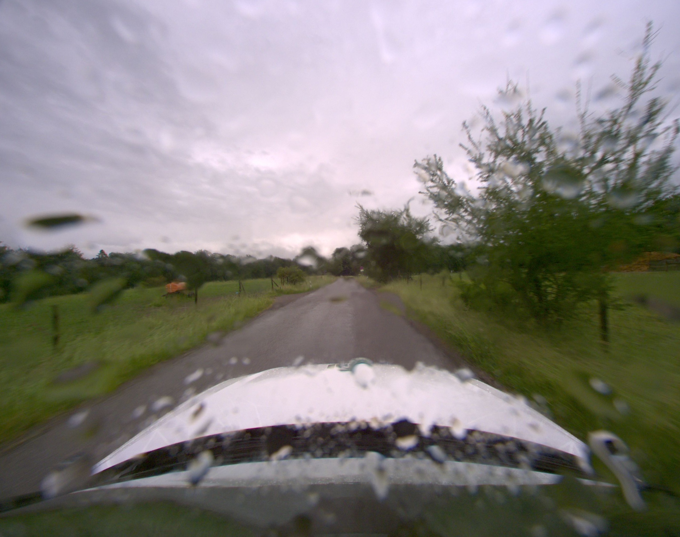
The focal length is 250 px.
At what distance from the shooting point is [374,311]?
9.08 meters

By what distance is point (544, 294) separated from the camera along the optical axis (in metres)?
5.03

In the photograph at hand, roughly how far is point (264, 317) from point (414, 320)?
16.5 ft

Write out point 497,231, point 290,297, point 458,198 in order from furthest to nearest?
point 290,297
point 458,198
point 497,231

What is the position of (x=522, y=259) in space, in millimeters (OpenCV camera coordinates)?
(3121, -123, 4466)

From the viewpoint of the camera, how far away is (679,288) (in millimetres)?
11511

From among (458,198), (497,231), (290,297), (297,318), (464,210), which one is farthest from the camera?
(290,297)

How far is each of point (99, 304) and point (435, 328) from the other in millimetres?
26164

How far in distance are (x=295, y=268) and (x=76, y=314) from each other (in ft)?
54.4

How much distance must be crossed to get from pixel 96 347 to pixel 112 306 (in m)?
18.2

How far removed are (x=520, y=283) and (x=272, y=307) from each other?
980cm

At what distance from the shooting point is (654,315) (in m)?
6.71

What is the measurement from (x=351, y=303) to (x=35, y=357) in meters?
9.09

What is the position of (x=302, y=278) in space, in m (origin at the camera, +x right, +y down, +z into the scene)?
(-4.53, 1.20, 27.52)

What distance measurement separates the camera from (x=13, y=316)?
50.0 ft

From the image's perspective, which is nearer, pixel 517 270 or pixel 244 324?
pixel 517 270

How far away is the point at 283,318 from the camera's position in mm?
8421

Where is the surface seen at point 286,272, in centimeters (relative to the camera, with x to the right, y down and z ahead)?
(-628, 59, 2762)

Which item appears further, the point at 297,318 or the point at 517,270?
the point at 297,318

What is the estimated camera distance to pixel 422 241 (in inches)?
975

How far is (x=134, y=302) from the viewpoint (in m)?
21.0

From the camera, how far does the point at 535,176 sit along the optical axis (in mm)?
4158

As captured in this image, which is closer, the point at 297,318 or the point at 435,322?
the point at 435,322
